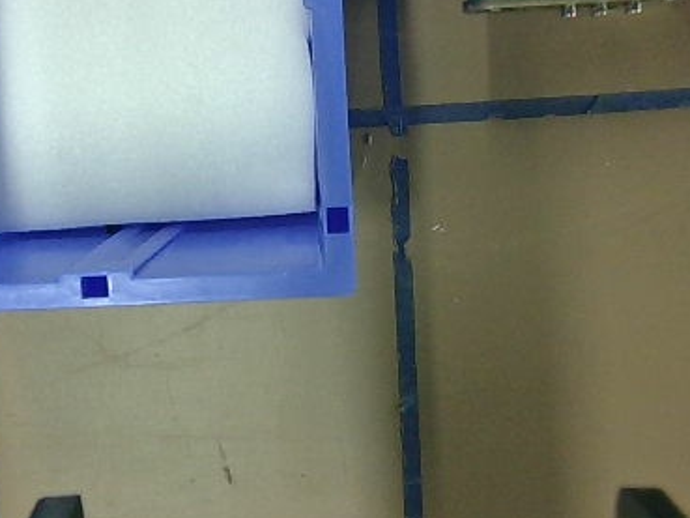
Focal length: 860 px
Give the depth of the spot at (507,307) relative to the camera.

476 millimeters

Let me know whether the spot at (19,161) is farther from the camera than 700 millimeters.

no

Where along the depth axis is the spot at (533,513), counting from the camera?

496 millimeters

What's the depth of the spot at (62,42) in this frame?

411 millimeters

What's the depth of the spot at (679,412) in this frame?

488 millimeters

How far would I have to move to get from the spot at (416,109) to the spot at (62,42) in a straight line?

184 millimeters

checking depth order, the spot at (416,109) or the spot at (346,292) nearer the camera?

the spot at (346,292)

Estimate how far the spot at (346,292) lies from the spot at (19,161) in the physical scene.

193 millimeters

